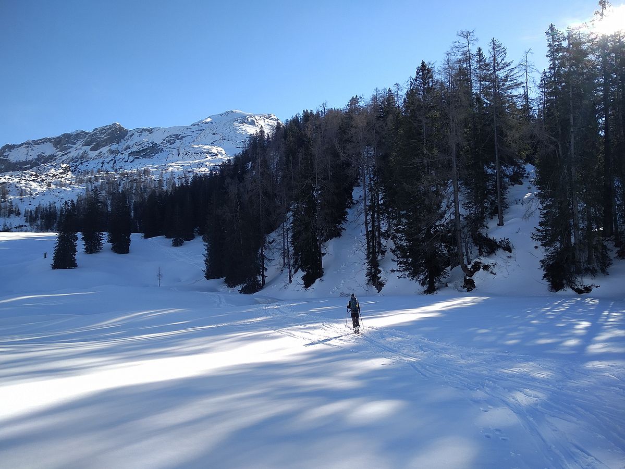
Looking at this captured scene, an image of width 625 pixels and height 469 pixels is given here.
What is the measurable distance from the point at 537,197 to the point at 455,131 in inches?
266

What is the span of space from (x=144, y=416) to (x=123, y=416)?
0.31 meters

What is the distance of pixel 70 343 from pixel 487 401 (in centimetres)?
1425

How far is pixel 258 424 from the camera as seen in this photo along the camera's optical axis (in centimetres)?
468

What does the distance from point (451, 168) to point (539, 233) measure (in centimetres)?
709

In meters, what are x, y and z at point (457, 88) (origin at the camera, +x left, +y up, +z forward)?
(-9.25, 9.33, 21.70)

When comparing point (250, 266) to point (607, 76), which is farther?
point (250, 266)

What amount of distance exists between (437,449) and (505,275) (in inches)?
809

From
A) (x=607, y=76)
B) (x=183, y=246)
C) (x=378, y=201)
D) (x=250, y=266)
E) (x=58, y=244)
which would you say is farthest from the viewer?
(x=183, y=246)

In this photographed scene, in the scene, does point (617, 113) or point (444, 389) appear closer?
point (444, 389)

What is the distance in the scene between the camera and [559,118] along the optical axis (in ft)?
65.9

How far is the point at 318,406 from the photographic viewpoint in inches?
210

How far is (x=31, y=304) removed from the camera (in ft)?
91.3

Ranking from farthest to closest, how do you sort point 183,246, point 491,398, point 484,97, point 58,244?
1. point 183,246
2. point 58,244
3. point 484,97
4. point 491,398

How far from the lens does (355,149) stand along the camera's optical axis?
2844 cm

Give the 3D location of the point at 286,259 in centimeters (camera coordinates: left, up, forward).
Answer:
(334, -318, 4362)

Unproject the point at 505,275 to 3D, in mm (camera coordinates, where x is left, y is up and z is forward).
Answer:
(-12274, -2630, 21578)

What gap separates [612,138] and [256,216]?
31.8 metres

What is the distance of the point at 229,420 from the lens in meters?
4.83

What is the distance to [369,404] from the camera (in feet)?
17.9

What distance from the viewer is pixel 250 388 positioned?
629cm

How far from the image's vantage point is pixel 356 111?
54.0 meters

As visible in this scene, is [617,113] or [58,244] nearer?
[617,113]
